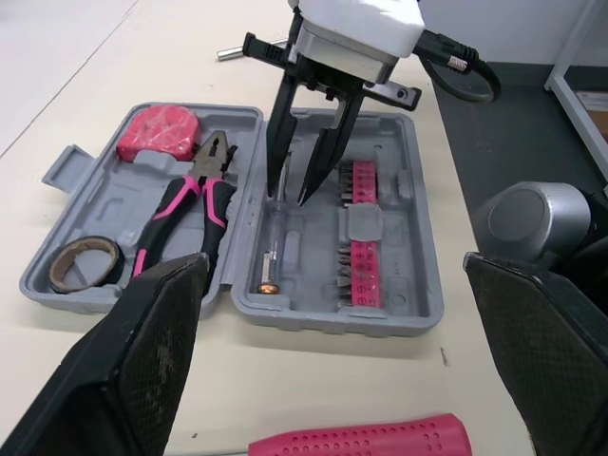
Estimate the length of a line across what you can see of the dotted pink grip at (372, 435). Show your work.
Actual size: about 8.9 cm
Edges: (276, 435), (466, 435)
Size in pixels = 466 - 276 = 190 px
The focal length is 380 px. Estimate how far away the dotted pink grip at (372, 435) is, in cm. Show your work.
Depth = focal length * actual size / size in pixels = 380 * 8.9 / 190 = 17.8 cm
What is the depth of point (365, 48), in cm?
14.7
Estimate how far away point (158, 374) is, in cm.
6.7
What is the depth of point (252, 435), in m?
0.181
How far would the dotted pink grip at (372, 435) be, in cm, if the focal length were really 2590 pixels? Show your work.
Depth = focal length * actual size / size in pixels = 2590 * 8.9 / 190 = 121.3 cm
